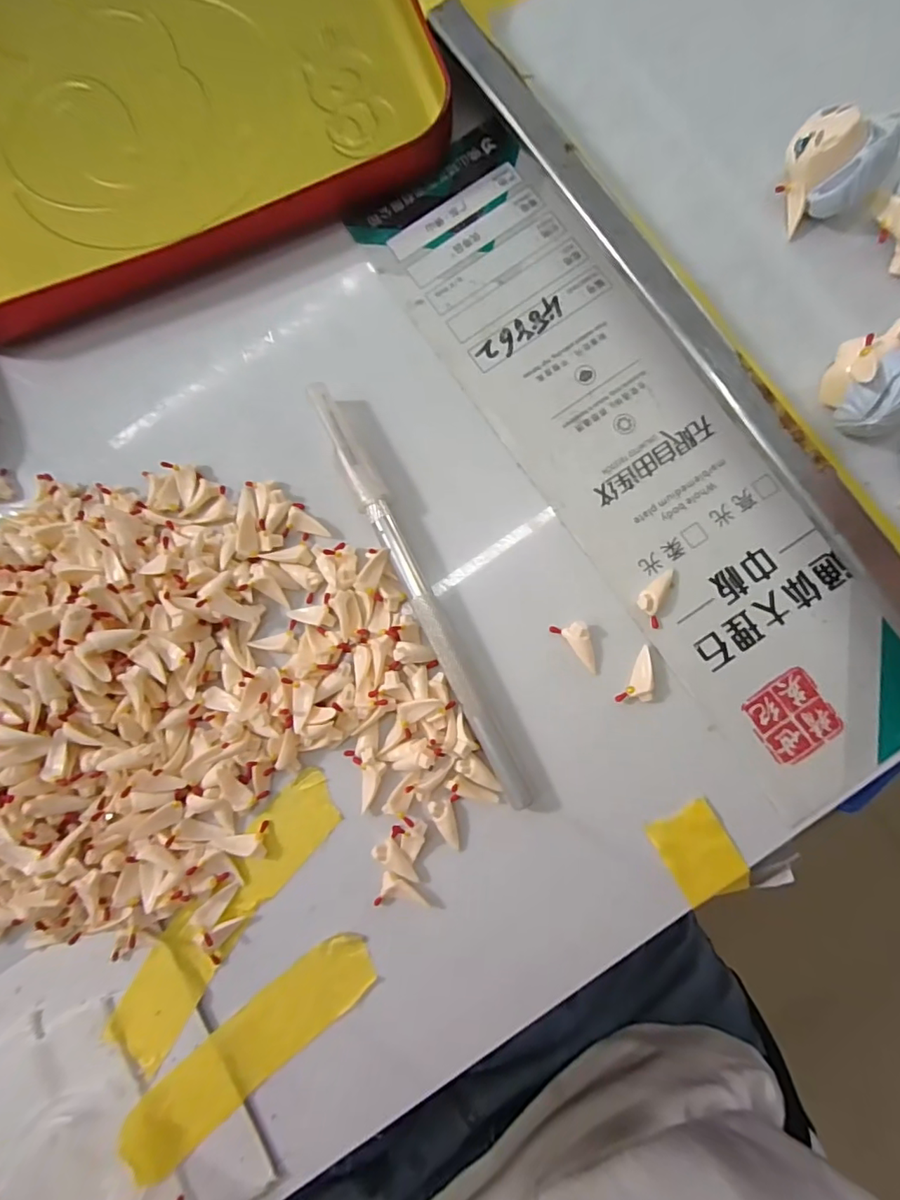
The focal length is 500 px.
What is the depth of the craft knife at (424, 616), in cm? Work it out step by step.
Edge pixels: (316, 384), (526, 807)
Physical span across the line of sight ≈ 14.8 cm
Span in pixels = √((526 - 316)² + (807 - 384)²) = 472 px
Depth = focal length · physical span / span in pixels = 500 · 14.8 / 472 = 15.7 cm
